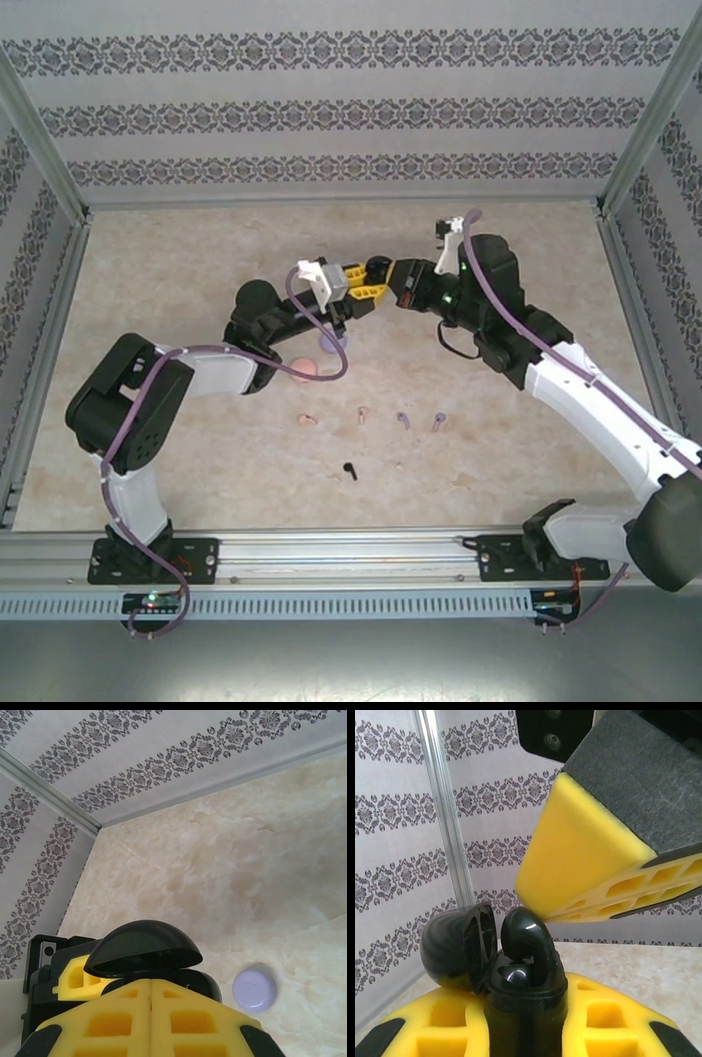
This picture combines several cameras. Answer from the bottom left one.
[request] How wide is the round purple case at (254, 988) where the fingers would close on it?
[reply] about 5.3 centimeters
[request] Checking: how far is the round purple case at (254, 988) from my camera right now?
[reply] about 32.4 centimeters
